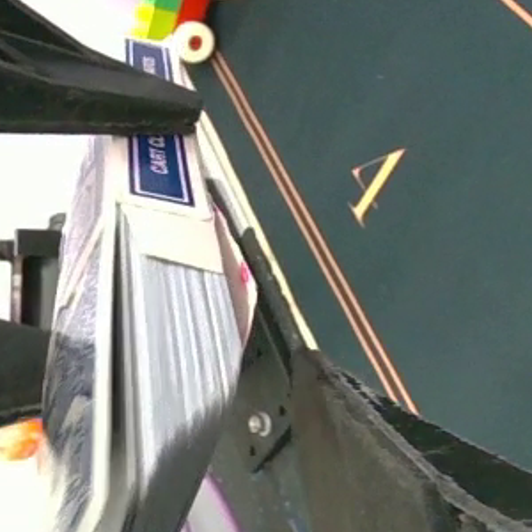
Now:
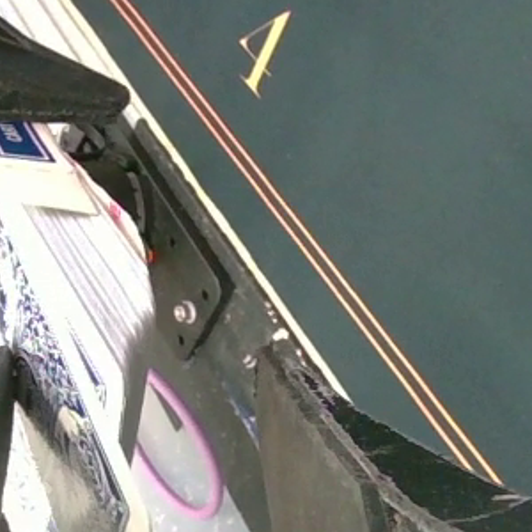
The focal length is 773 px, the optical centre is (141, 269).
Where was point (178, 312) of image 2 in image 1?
[253, 423]
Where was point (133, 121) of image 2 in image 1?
[241, 228]
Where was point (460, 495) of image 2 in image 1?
on the gripper
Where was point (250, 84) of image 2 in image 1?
[357, 213]
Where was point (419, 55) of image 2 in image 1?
[524, 211]
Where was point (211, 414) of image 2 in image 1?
out of view
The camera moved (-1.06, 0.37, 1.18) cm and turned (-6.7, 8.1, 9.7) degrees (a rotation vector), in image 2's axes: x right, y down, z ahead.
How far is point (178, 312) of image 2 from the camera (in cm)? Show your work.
In image 1: (253, 423)
Lens distortion: small
Corrected for the turn = (253, 423) rotated by (6.7, -8.1, -9.7) degrees = (159, 318)
Parallax in x = 159 - 178 = -19 px
Pixels from centre = 159 - 141 = 18 px
Depth = (focal length · move right - pixels from centre · move ahead) / parallax = (773 · (-1.06) - 18 · 1.18) / (-19) = (-819.38 - 21.24) / (-19) = -840.62 / (-19) = 44.2 cm
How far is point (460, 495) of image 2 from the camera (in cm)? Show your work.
In image 1: it moves with the camera, so can't triangulate
Estimated depth ≈ 7.8 cm
